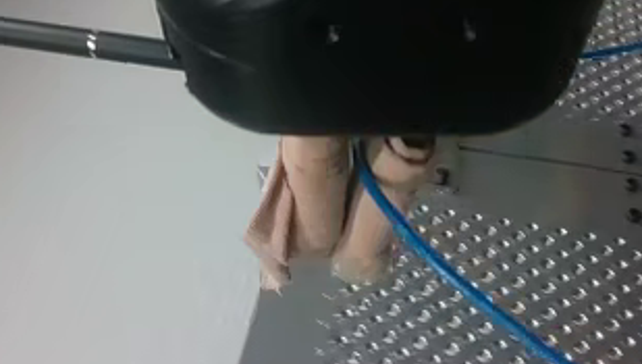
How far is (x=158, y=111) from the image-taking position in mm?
1488

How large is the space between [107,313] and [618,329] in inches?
37.25

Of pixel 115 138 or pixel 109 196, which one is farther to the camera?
pixel 115 138

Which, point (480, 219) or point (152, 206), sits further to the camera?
point (152, 206)

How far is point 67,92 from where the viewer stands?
60.60 inches

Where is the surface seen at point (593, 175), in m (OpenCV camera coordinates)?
(0.212, -0.005, 0.499)

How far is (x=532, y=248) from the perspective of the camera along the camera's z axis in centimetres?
45.9

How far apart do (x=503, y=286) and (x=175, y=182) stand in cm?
100.4

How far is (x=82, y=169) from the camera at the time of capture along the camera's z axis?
1.374m

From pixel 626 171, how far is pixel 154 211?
0.982 m

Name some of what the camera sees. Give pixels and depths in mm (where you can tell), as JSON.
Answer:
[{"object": "perforated table", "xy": [605, 304], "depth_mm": 427}, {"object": "blue cable", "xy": [487, 304]}]

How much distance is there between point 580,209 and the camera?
0.478 metres

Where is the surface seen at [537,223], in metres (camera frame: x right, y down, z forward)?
(0.159, 0.031, 0.470)

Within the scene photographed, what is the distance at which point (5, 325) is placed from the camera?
3.755ft

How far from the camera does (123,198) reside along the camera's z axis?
4.319 feet

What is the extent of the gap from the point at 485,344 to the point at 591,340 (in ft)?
0.225

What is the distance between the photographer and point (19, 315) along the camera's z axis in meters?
1.156

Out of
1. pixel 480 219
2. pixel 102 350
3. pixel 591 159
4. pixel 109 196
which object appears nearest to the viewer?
pixel 480 219
